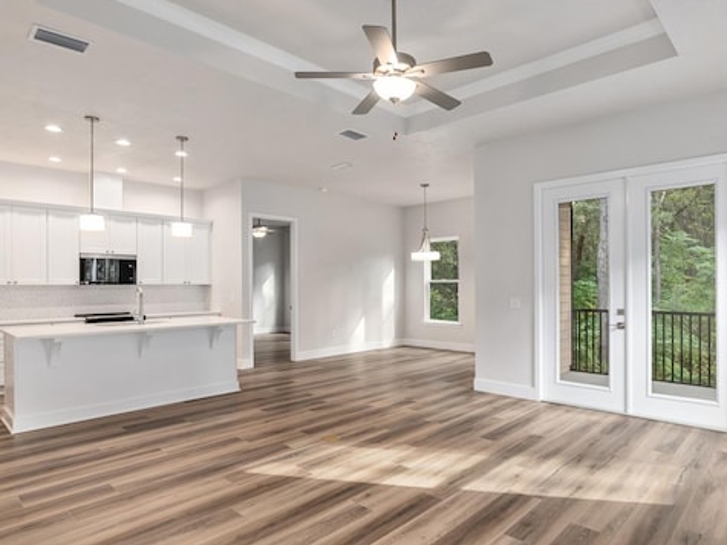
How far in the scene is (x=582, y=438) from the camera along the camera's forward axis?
3802mm

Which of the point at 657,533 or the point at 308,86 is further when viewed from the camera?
the point at 308,86

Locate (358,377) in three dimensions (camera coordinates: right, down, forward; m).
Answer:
(-0.05, 1.47, 6.64)

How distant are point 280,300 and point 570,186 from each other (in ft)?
32.5

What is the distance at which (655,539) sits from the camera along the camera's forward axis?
2282mm

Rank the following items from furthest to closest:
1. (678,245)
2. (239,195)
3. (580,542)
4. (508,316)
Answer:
(239,195) > (508,316) > (678,245) > (580,542)

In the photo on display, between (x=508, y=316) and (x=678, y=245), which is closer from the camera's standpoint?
(x=678, y=245)

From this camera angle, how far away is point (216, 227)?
8.13 m

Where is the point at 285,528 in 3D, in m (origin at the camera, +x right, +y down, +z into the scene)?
(-0.41, 1.37, 2.53)

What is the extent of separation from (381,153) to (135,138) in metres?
2.87

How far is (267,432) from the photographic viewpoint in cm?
422

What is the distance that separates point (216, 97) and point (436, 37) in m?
1.99

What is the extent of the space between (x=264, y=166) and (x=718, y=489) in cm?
611

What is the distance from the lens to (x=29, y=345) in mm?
4563

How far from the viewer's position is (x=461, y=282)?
919cm

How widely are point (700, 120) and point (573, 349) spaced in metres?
2.42

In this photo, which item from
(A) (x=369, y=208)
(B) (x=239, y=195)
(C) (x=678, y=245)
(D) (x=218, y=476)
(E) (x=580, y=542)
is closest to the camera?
(E) (x=580, y=542)

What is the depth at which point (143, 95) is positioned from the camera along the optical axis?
4.36m

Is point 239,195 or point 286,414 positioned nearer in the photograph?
point 286,414

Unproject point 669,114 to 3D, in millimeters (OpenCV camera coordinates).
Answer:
(2775, -1432, 4193)

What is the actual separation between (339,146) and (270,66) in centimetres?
176

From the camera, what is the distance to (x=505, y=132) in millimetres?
5128

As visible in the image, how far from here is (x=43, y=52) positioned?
362 cm
